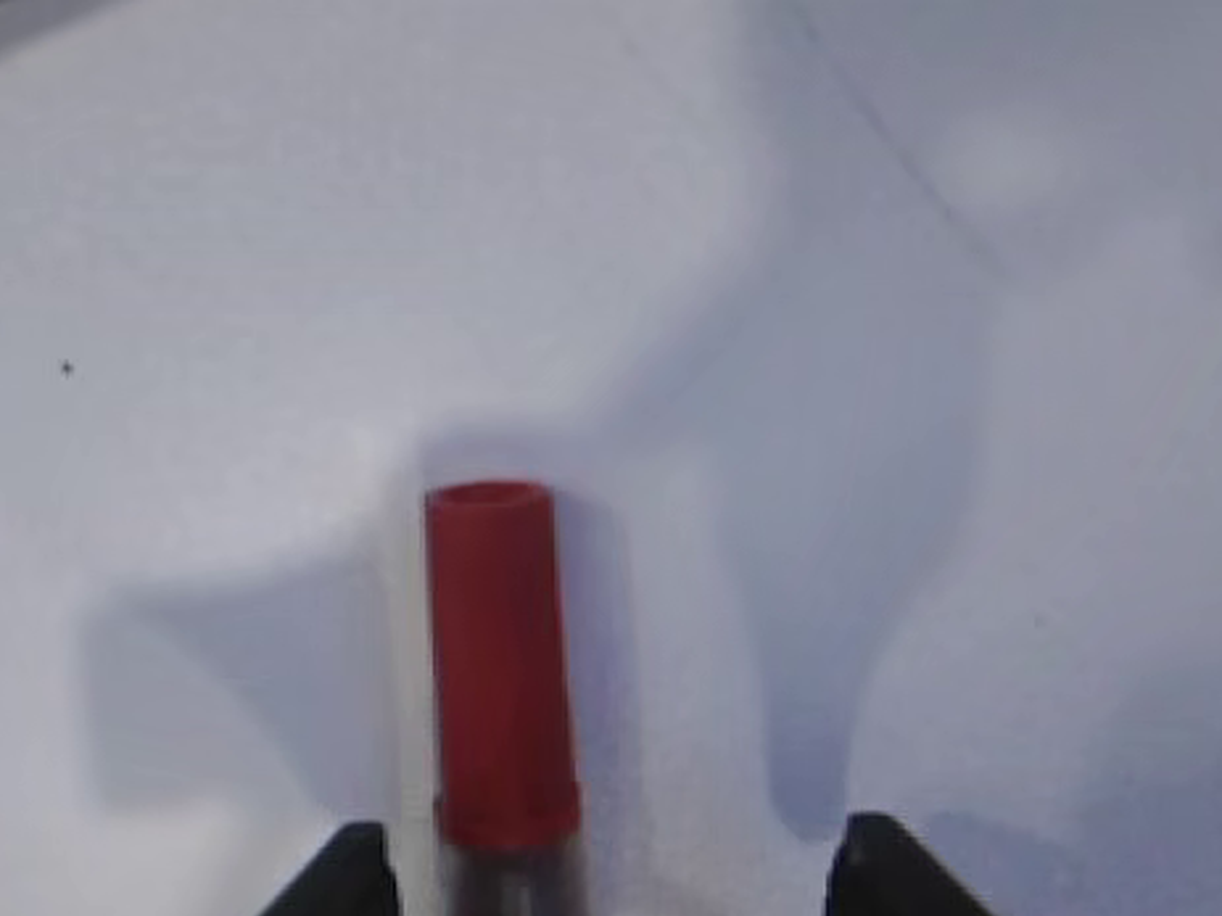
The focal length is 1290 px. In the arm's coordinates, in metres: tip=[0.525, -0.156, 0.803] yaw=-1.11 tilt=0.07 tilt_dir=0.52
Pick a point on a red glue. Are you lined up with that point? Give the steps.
Red glue: pixel (500, 687)
Where the gripper would land: (604, 829)
Offset right in the image: about -0.009 m
Offset up in the image: about 0.017 m
Image right, in the arm's axes = (cos(yaw), sin(yaw)) = (cos(-1.11), sin(-1.11)) = (0.445, -0.896)
Image up, in the arm's axes = (-sin(yaw), cos(yaw)) = (0.896, 0.445)
Move = offset right * image right + offset up * image up = -0.009 * (0.445, -0.896) + 0.017 * (0.896, 0.445) = (0.011, 0.016) m
Goal = tip + move = (0.525, -0.156) + (0.011, 0.016) = (0.536, -0.140) m
Distance to move = sqrt(0.011^2 + 0.016^2) = 0.019 m
Lined up (within 0.02 m)? 0.019 < 0.02, so yes
